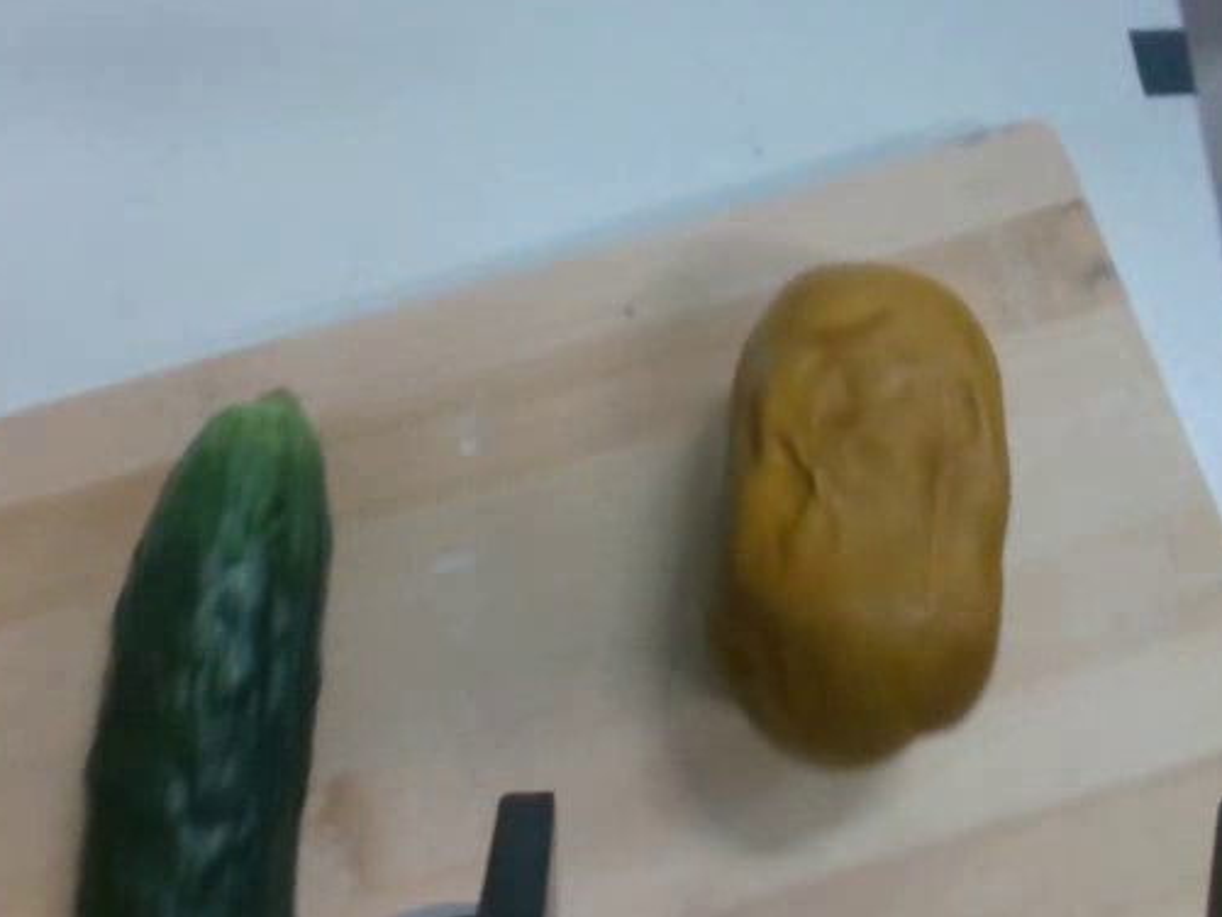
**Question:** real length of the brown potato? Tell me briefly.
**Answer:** My estimate is 10 cm.

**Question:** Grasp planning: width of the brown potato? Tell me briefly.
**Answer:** About 5 cm, judging by the image.

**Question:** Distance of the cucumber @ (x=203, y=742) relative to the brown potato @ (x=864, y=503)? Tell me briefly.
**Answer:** Roughly 12 cm in a straight line.

